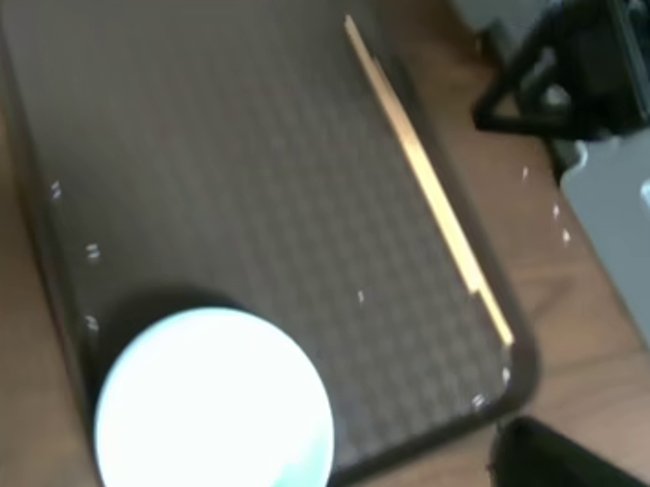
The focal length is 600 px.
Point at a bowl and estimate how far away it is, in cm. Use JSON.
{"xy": [213, 421], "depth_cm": 33.1}
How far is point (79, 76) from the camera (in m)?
0.405
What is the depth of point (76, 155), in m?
0.381
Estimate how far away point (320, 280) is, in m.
0.396
